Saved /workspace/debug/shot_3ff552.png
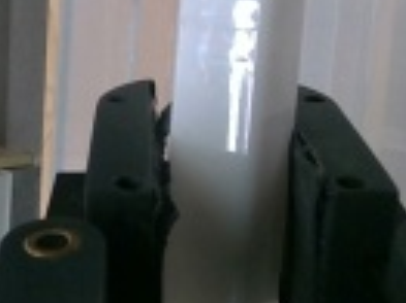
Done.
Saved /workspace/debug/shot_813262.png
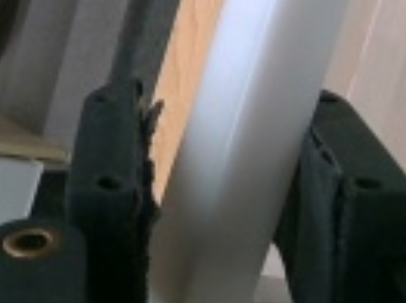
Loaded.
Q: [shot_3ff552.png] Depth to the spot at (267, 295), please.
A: 10.1 cm
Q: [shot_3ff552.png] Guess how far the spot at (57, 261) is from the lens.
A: 7.3 cm
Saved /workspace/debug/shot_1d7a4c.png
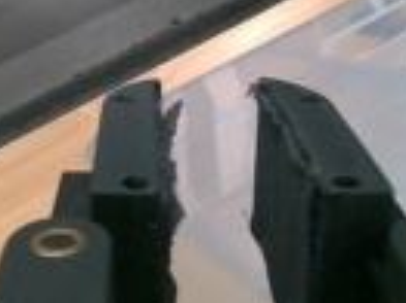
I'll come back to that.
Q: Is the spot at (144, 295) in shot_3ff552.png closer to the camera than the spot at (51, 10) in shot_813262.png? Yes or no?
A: yes
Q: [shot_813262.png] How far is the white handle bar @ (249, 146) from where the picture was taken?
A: 9.3 cm
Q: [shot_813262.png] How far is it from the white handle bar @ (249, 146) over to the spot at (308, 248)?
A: 1.5 cm
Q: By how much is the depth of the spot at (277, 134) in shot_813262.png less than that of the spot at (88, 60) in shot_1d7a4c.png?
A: 155.9 cm
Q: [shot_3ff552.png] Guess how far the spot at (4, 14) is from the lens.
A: 164.7 cm
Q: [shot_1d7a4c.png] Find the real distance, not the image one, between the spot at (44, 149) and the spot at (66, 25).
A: 133.8 cm
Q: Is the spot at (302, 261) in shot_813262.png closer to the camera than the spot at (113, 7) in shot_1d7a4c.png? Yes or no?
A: yes
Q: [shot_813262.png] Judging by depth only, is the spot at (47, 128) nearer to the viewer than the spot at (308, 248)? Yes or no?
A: no
